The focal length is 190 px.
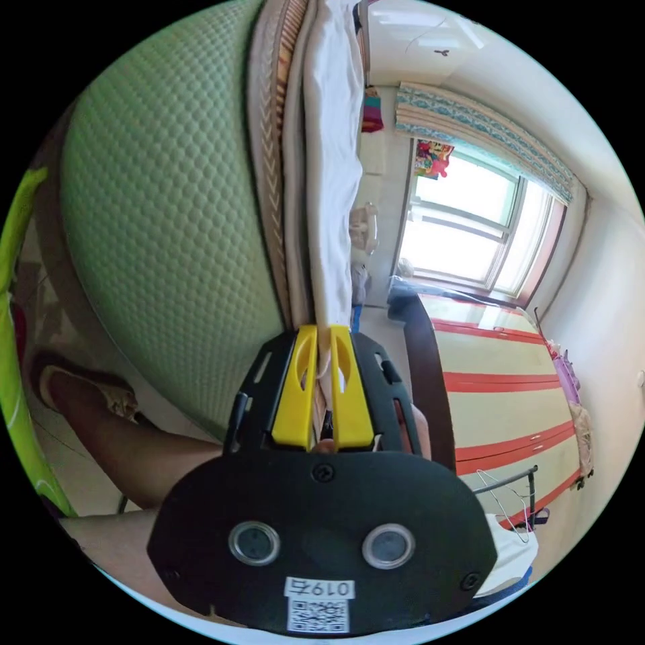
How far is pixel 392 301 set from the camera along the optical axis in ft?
7.80

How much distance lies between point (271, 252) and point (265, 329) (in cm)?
7.1

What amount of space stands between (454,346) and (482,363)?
315 millimetres

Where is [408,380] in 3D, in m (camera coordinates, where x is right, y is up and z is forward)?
(0.881, -0.584, 1.865)

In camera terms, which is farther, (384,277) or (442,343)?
(384,277)

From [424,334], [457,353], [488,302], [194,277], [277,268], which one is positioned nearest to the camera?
[194,277]

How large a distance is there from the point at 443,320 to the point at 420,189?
166.1 centimetres

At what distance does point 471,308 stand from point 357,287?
147.1 centimetres

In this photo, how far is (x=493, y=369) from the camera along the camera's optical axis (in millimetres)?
1241

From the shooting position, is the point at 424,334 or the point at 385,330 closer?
the point at 424,334

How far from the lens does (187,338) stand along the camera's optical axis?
12.8cm

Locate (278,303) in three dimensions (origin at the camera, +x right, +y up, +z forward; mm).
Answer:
(-48, 22, 182)

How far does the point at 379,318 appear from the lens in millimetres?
2705

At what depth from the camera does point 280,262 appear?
16.3cm

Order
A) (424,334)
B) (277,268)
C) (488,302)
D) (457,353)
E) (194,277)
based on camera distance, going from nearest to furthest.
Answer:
1. (194,277)
2. (277,268)
3. (457,353)
4. (424,334)
5. (488,302)

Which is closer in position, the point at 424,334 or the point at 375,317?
the point at 424,334

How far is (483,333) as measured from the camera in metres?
1.54

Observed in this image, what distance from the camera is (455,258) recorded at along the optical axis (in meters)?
2.42

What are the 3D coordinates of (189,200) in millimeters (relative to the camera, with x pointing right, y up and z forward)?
(-82, 74, 79)

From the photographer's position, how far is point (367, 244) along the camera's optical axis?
3.789 feet

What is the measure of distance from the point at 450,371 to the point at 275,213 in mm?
1557

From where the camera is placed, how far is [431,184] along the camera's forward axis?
1.76 m

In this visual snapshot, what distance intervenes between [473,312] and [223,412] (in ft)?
8.22
